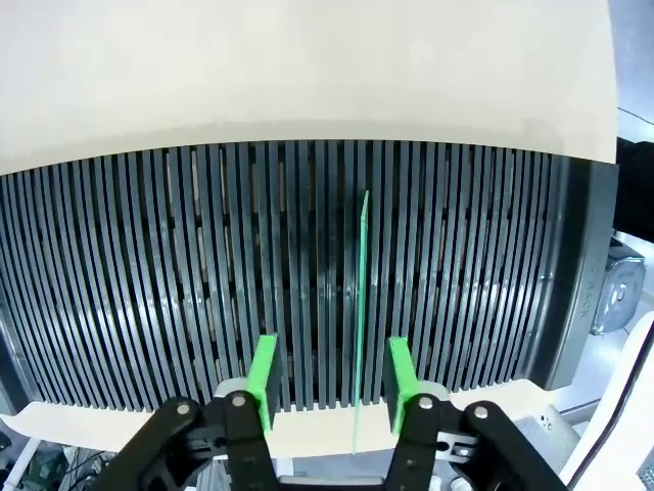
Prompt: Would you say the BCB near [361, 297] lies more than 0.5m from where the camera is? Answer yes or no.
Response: no

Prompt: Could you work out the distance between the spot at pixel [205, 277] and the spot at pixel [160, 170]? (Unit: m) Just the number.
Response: 0.068

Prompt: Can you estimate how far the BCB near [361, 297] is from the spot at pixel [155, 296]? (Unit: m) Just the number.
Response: 0.125

